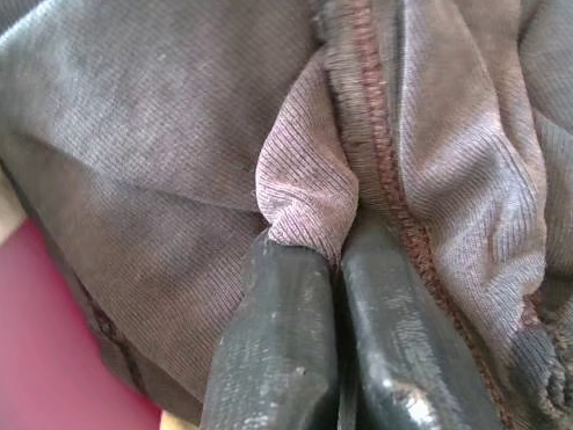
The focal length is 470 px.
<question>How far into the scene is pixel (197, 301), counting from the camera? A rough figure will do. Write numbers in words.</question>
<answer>ten centimetres</answer>
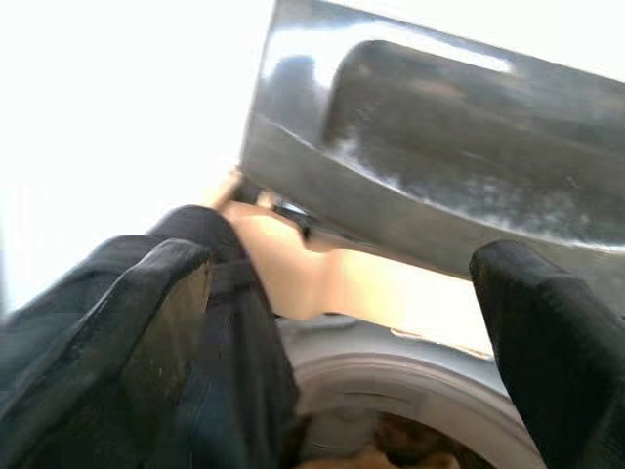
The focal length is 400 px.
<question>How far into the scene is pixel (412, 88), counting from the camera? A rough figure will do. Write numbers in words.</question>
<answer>twenty-eight centimetres</answer>
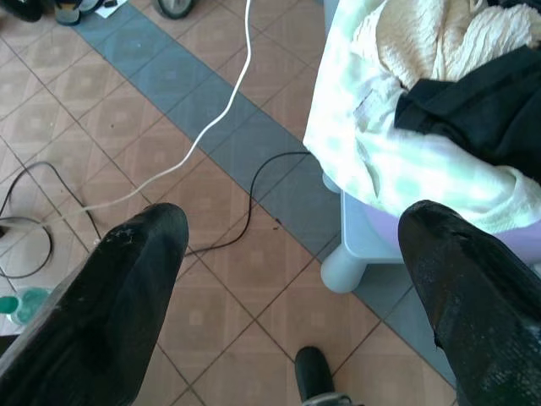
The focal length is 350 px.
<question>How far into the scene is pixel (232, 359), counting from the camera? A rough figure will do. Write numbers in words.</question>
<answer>seventy-six centimetres</answer>
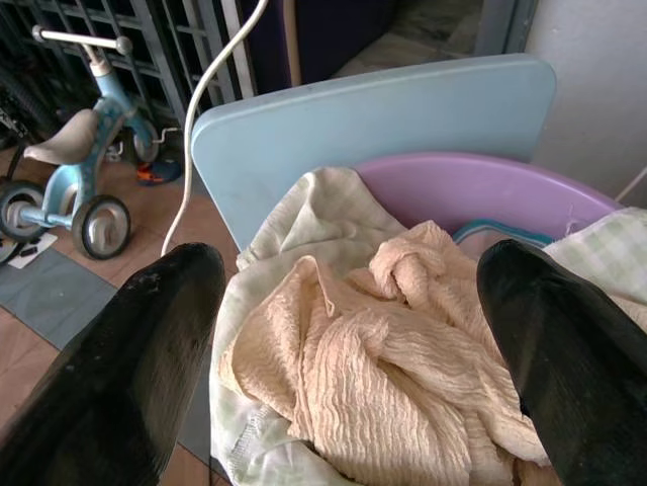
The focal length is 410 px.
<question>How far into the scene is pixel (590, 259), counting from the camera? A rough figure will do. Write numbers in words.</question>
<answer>thirty-two centimetres</answer>
